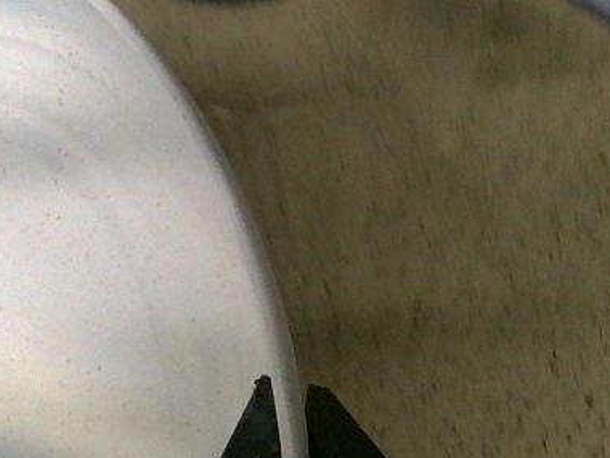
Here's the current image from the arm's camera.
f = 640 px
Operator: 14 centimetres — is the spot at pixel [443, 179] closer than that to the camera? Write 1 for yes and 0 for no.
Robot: 0
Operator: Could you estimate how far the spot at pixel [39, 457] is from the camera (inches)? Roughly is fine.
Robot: 5 inches.
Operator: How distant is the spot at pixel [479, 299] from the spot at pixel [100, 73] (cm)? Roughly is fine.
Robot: 19 centimetres.
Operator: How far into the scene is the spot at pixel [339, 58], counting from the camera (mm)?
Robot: 323 millimetres.
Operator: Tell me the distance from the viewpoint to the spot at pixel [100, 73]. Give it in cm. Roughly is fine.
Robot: 12 centimetres.
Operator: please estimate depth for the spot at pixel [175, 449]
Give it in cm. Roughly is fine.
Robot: 11 centimetres.
